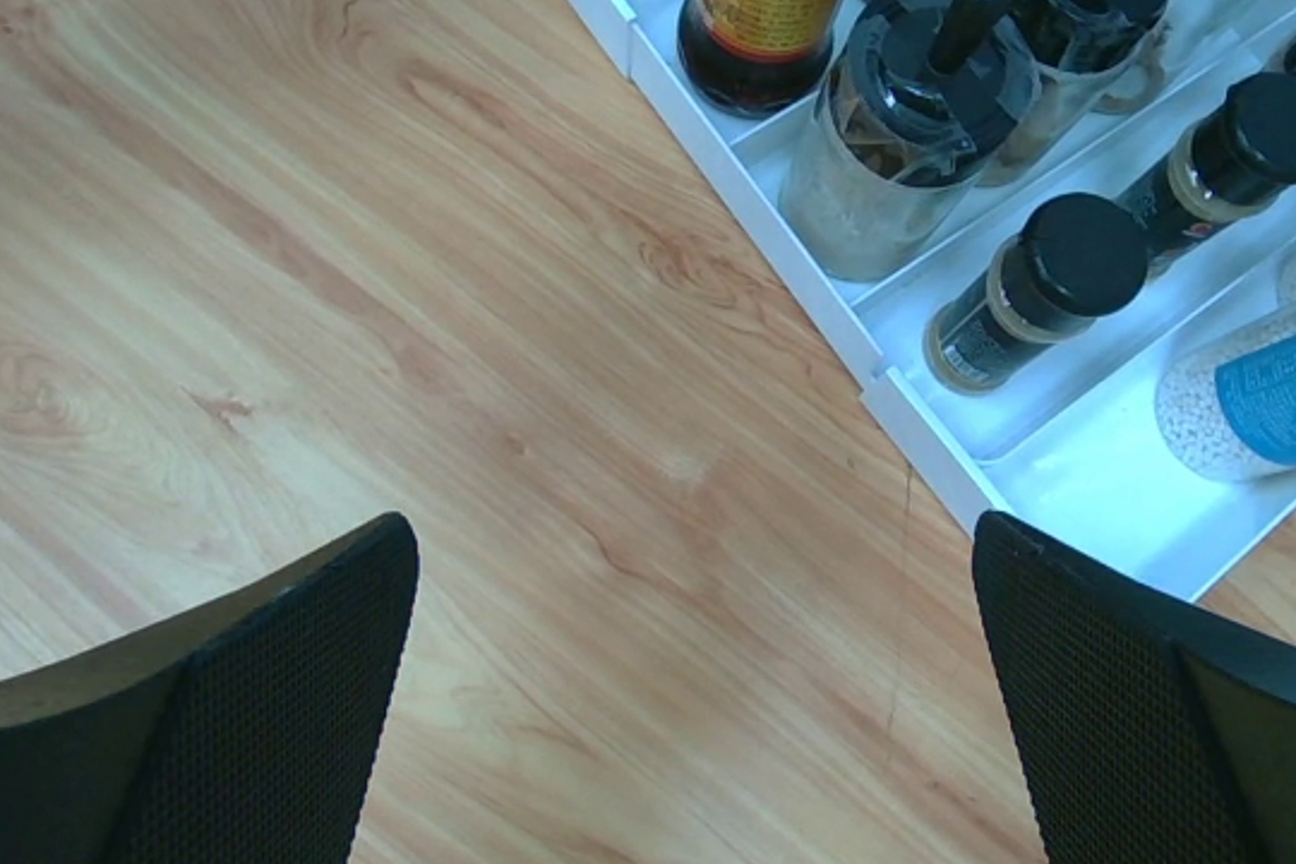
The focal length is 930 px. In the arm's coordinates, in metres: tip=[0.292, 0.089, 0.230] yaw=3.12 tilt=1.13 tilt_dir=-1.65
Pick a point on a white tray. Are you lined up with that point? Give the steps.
White tray: pixel (1062, 450)
Going straight down, the gripper lands at: (631, 616)
Gap right in the picture ≈ 0.177 m
Gap up in the picture ≈ 0.068 m
Picture right, in the arm's axes = (cos(yaw), sin(yaw)) = (cos(3.12), sin(3.12)) = (-1.000, 0.022)
Picture up, in the arm's axes = (-sin(yaw), cos(yaw)) = (-0.022, -1.000)
Move = gap right × picture right + gap up × picture up = 0.177 × (-1.000, 0.022) + 0.068 × (-0.022, -1.000) = (-0.178, -0.064) m
Target = tip + move = (0.292, 0.089) + (-0.178, -0.064) = (0.114, 0.025) m
Length of the move = √((-0.178)² + (-0.064)²) = 0.189 m
Lined up (within 0.02 m)? 0.189 ≥ 0.02, so no
